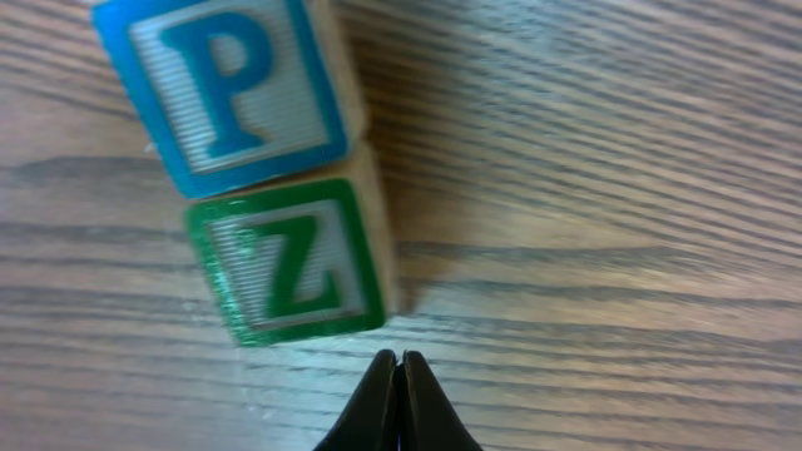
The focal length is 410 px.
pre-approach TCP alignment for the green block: 20 mm left, 39 mm up
